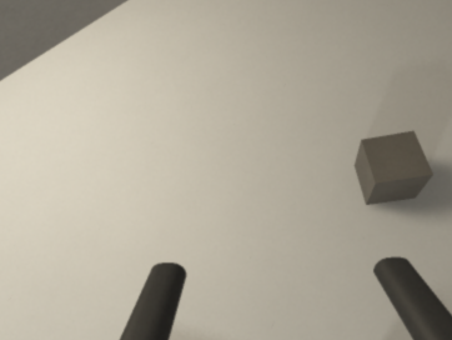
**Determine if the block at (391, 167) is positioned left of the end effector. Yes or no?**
no

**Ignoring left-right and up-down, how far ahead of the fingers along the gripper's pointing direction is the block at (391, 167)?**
0.123 m

